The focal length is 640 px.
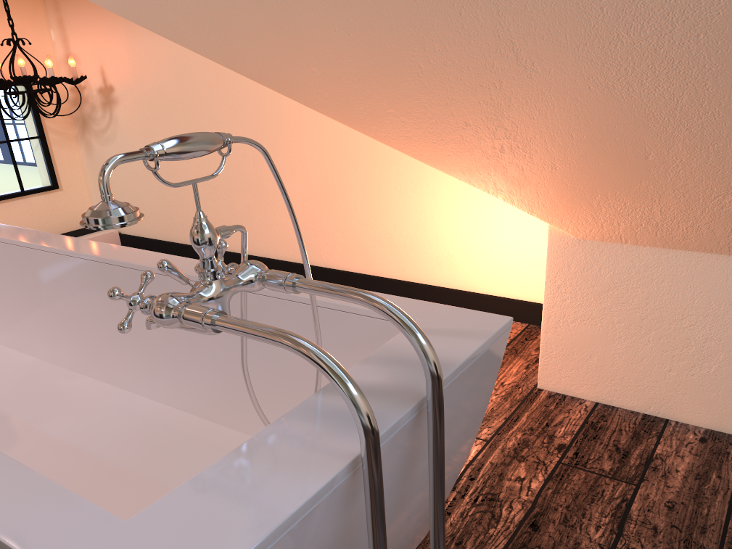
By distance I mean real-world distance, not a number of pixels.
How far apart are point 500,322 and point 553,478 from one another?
0.84 metres

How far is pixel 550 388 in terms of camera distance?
218 centimetres

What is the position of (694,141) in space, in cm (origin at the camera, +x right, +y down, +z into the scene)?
(73, -30, 145)

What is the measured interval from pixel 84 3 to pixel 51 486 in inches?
142

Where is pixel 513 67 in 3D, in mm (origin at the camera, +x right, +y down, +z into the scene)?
(336, -472, 1489)

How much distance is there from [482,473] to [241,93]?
2247 millimetres

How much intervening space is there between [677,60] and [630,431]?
3.68ft

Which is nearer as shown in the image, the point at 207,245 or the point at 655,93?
the point at 207,245

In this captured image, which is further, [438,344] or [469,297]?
[469,297]

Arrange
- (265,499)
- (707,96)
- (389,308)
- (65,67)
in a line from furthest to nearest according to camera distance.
(65,67) → (707,96) → (389,308) → (265,499)

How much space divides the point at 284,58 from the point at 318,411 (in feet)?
4.01

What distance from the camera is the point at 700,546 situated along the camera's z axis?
1490mm

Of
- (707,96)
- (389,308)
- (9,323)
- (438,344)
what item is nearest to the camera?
(389,308)

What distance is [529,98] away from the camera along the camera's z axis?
1.55 m

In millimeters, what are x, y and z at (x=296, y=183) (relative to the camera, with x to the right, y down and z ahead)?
(-345, -452, 3206)

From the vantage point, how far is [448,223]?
9.19 feet

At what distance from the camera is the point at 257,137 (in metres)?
3.25

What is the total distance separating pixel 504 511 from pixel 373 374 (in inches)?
35.0

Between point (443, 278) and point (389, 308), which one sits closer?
point (389, 308)

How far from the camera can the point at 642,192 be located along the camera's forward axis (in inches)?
65.2

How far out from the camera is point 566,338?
208 centimetres

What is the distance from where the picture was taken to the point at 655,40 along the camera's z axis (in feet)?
4.22

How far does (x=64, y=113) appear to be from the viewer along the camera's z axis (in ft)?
13.1
